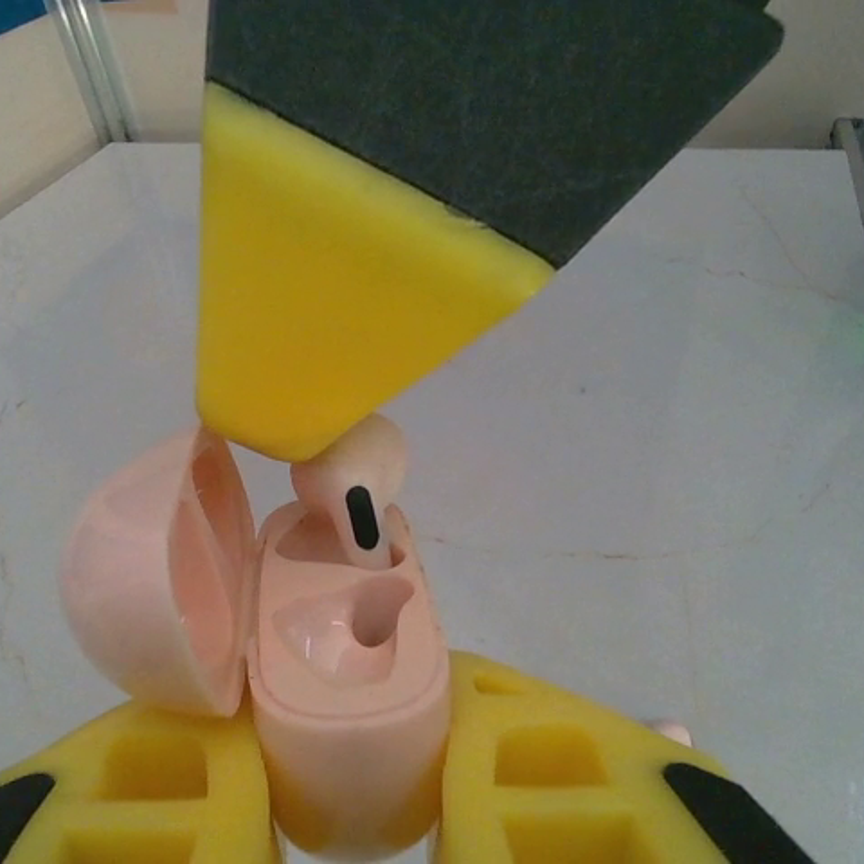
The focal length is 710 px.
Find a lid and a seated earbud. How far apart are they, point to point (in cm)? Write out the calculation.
Lid: pixel (157, 580), depth ≈ 6.3 cm
Seated earbud: pixel (350, 485), depth ≈ 8.2 cm
Gap in the image plane ≈ 1.9 cm
Depth gap = 8.2 − 6.3 = 1.9 cm
Distance = √(gap in the image plane² + depth gap²) = √(1.9² + 1.9²) = 2.7 cm
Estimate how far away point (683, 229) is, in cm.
48.3
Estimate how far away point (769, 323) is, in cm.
39.7
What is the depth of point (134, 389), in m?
0.436
